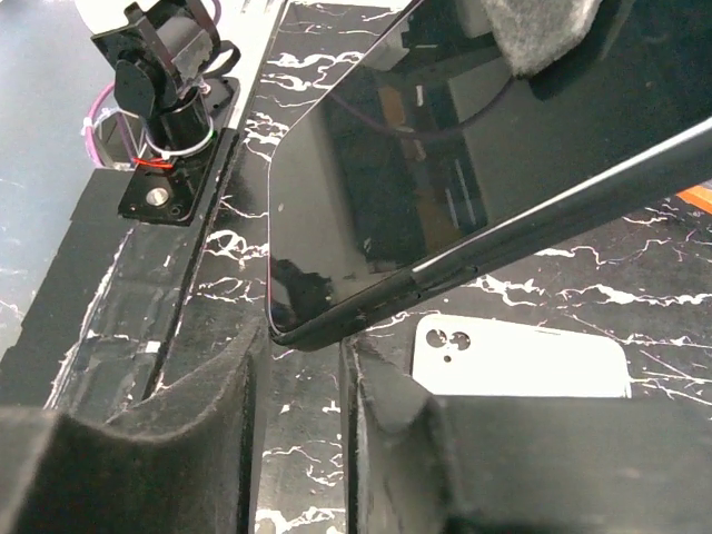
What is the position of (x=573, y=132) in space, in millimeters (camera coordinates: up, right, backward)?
(22, 35, -80)

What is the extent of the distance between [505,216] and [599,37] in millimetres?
32

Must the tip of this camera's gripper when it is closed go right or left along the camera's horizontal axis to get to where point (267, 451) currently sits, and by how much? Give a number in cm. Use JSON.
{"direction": "left", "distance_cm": 4.5}

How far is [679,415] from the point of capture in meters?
0.035

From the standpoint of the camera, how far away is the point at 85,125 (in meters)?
0.484

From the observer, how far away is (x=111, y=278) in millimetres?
394

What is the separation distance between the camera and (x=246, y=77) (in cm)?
53.1

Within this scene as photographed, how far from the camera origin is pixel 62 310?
37.6cm

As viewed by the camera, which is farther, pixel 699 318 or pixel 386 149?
pixel 699 318

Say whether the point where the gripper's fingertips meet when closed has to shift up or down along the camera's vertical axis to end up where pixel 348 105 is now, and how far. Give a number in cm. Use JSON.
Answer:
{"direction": "up", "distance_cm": 6.3}

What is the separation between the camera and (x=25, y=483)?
32mm

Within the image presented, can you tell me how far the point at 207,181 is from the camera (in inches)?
17.70

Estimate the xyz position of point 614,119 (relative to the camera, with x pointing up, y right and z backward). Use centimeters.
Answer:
(2.2, 3.9, -7.6)

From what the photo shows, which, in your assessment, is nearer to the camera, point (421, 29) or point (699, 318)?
point (421, 29)

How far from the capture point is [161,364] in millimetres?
359

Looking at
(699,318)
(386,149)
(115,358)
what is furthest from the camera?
(699,318)

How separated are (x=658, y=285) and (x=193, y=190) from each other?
406mm

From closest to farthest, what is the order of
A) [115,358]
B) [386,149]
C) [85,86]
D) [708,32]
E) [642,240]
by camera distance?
1. [708,32]
2. [386,149]
3. [115,358]
4. [642,240]
5. [85,86]

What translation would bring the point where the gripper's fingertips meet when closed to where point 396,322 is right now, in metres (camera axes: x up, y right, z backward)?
(-0.024, 0.047, -0.231)

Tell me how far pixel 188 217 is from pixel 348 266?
34.4cm

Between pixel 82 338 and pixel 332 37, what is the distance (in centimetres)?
43.0

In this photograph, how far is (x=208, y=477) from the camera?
0.069 metres

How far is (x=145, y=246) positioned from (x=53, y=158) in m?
0.157

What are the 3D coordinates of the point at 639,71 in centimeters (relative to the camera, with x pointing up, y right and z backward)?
(2.9, 4.3, -7.5)

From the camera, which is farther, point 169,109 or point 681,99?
point 169,109

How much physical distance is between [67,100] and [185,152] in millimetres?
183

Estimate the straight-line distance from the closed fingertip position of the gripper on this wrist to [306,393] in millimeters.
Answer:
213
